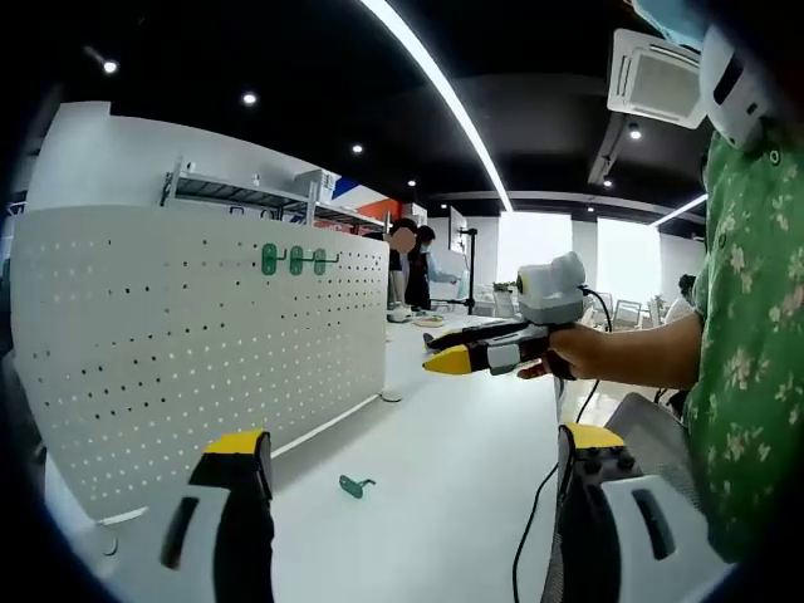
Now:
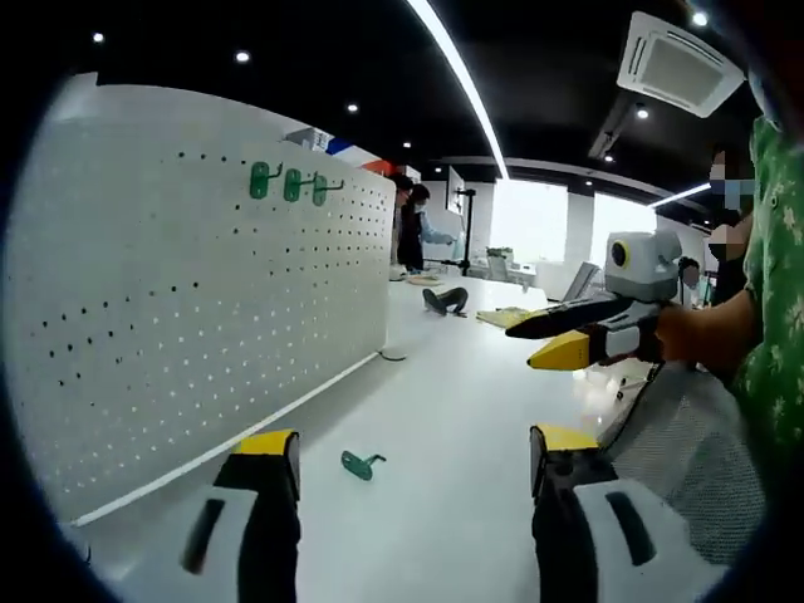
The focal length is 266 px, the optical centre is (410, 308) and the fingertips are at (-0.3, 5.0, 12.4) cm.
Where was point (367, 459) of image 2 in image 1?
[360, 482]
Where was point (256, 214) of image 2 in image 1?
[267, 286]
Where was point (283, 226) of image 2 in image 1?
[289, 295]
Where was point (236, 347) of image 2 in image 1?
[243, 396]
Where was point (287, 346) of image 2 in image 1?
[285, 396]
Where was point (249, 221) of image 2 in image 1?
[262, 293]
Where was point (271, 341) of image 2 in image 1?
[272, 392]
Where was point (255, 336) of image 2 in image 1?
[258, 387]
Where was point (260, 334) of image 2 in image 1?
[262, 387]
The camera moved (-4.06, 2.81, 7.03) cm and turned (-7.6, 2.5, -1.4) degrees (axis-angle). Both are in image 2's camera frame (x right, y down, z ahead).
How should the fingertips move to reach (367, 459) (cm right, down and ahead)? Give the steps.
Same point in image 1: (360, 482)
Lens distortion: too large to triangulate
Depth ≈ 27.6 cm
Right of the camera ≈ -5.2 cm
Down from the camera ≈ 17.9 cm
From the fingertips = (right, down, depth) - fingertips = (-5.2, 17.9, 27.6) - (-0.3, 5.0, 12.4) = (-4.9, 12.9, 15.2) cm
Between the fingers? no
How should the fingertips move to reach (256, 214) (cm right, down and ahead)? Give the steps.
Same point in image 1: (267, 286)
Lens distortion: too large to triangulate
Depth ≈ 24.8 cm
Right of the camera ≈ -17.3 cm
Down from the camera ≈ -10.5 cm
From the fingertips = (right, down, depth) - fingertips = (-17.3, -10.5, 24.8) - (-0.3, 5.0, 12.4) = (-17.0, -15.5, 12.4) cm
Between the fingers? no
